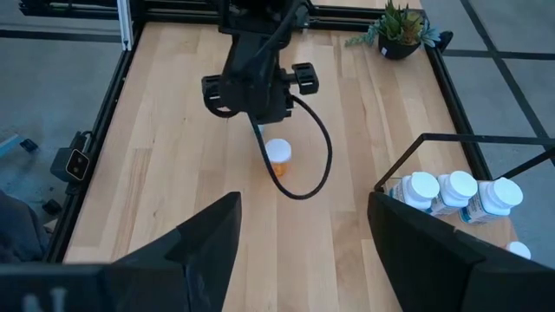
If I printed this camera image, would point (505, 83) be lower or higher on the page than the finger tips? higher
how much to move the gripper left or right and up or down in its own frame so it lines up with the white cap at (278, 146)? 0.7 cm to the left / 10.0 cm down
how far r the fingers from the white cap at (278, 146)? 36.7 cm
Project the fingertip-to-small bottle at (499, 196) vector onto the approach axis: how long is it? 24.4 cm
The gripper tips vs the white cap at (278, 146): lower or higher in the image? lower
